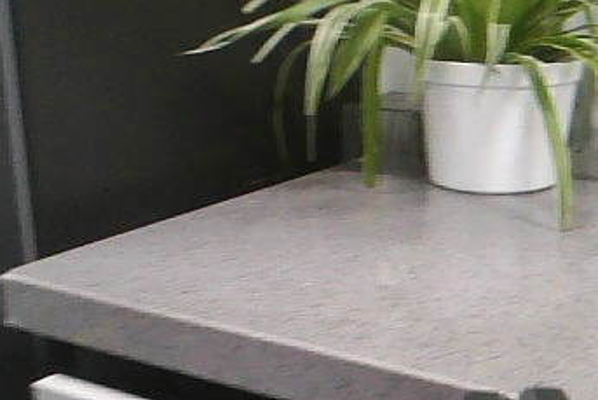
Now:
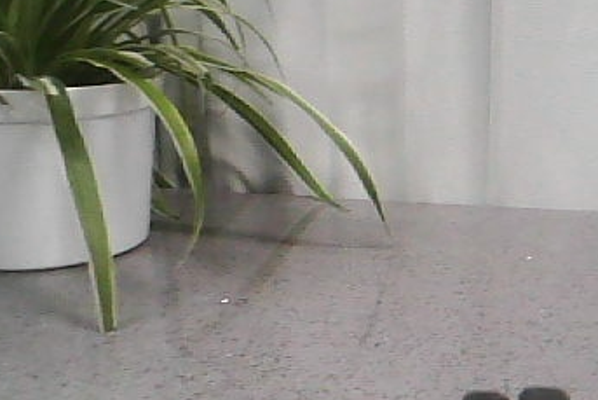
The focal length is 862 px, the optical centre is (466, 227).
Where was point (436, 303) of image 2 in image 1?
out of view
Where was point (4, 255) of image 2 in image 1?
[473, 181]
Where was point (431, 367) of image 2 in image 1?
out of view
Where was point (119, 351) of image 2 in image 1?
[574, 244]
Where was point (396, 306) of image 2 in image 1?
out of view
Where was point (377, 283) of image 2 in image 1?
out of view
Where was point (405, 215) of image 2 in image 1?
out of view
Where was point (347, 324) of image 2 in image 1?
out of view
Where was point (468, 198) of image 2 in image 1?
out of view
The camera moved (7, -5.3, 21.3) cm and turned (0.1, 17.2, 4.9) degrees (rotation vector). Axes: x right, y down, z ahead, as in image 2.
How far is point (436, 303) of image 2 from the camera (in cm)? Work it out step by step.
Same point in image 1: out of view, so can't triangulate
Estimated depth ~ 56.5 cm
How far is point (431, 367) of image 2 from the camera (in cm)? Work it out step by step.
Same point in image 1: out of view, so can't triangulate
Estimated depth ~ 46.9 cm
